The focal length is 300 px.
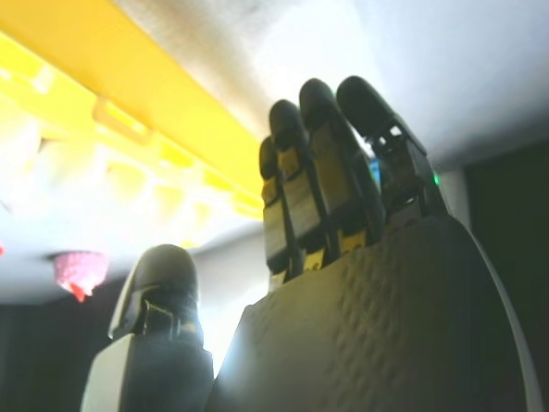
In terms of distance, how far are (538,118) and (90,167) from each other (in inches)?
16.53

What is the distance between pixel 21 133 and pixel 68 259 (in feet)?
1.13

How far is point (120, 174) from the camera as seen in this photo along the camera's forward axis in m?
0.24

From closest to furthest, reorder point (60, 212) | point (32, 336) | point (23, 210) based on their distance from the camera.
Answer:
point (23, 210)
point (60, 212)
point (32, 336)

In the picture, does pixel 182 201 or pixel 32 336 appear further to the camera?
pixel 32 336

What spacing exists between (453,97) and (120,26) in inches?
10.00

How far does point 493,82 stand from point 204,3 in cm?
23.7

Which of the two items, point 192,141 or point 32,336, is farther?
point 32,336

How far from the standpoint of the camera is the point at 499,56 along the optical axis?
0.22 meters

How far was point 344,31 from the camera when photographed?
186mm

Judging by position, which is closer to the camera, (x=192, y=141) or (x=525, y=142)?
(x=192, y=141)

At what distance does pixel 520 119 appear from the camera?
0.30 metres

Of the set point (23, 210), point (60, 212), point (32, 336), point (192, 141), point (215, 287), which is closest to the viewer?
point (192, 141)

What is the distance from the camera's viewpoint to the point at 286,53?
0.20 metres

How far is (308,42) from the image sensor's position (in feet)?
0.62

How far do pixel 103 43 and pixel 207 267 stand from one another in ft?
1.56

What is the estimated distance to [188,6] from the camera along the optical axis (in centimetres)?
16.3

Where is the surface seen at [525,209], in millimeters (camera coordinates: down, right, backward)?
(4, 308, -350)

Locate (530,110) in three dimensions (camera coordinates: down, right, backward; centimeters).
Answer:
(-9.7, 26.0, -28.9)

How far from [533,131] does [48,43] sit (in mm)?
433

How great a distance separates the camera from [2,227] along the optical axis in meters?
0.36

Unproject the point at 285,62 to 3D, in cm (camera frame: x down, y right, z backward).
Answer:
(-9.4, 0.8, -20.2)

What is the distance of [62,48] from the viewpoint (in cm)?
10.3
